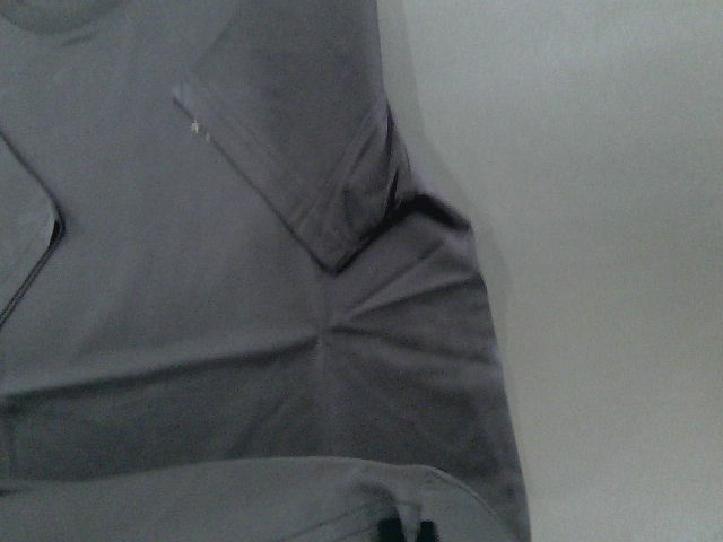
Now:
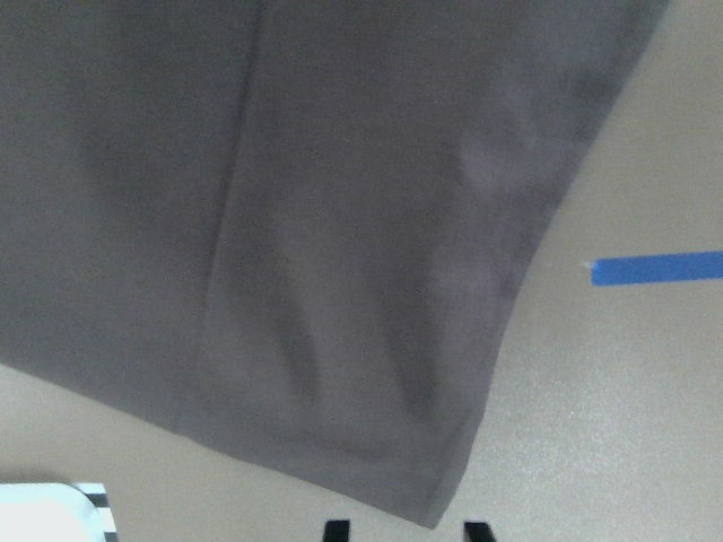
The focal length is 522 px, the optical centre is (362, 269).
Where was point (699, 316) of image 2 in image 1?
out of view
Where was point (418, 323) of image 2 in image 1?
out of view
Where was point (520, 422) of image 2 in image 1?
out of view
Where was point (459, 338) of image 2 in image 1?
out of view
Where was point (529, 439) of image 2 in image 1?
out of view
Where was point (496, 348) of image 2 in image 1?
out of view
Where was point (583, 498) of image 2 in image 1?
out of view
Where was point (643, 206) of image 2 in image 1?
out of view
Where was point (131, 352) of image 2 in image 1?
out of view
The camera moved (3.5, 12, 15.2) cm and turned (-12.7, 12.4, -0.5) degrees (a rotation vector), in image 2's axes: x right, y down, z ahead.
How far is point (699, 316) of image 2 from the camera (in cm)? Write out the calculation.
In image 1: out of view, so can't triangulate
Depth ≈ 18.9 cm
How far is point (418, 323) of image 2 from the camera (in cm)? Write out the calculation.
In image 1: out of view, so can't triangulate
Depth ≈ 19.6 cm
